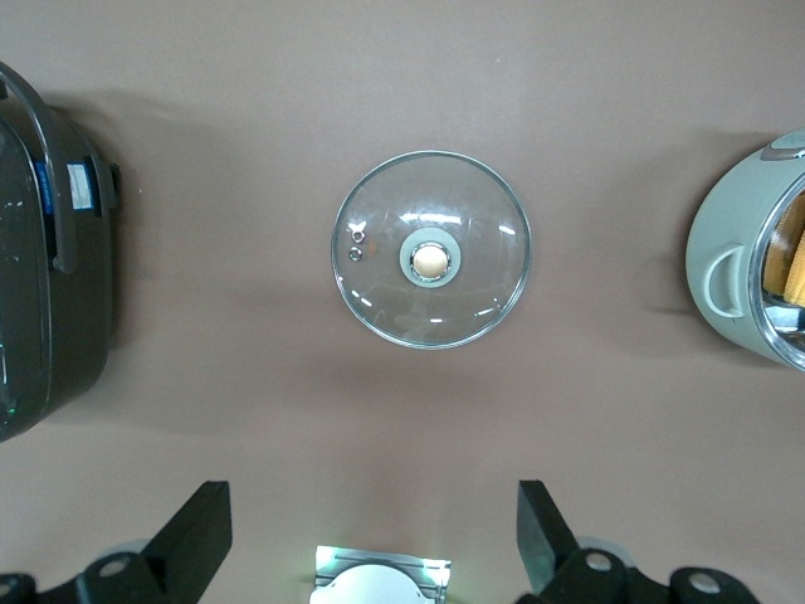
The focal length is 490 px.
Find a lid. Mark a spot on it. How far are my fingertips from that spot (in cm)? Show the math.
Where the fingertips would meet: pixel (375, 491), depth ≈ 16.4 cm
Lid: pixel (432, 235), depth ≈ 57.1 cm
Ahead = object depth - fingertip depth = 57.1 - 16.4 = 40.7 cm
Right of the fingertips ≈ 4.0 cm
Down from the fingertips ≈ -14.6 cm
Distance = √(ahead² + right² + down²) = √(40.7² + 4.0² + (-14.6)²) = 43.4 cm
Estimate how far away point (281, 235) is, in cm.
58.8
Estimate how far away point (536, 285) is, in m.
0.595
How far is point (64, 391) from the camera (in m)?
0.521
